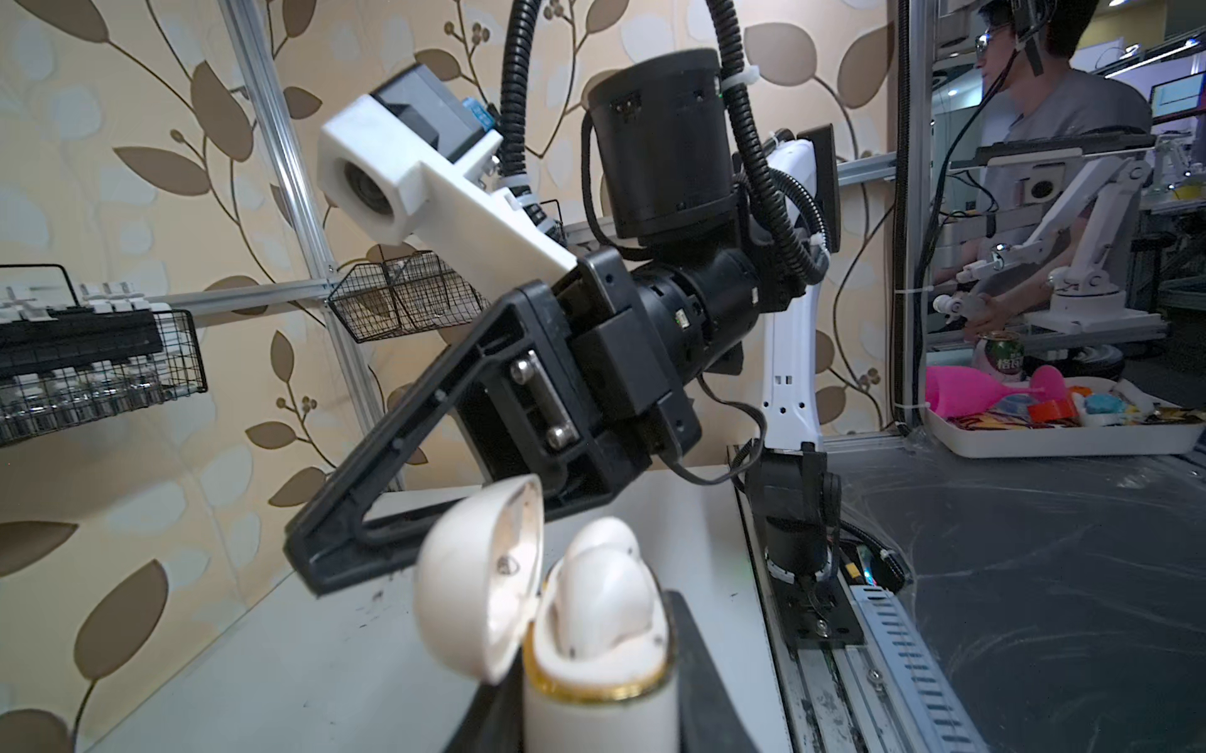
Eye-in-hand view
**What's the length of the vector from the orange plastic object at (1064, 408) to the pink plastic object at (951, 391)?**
Around 129 millimeters.

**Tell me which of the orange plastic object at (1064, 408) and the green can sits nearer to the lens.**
The orange plastic object.

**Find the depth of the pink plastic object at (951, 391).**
Around 672 millimeters.

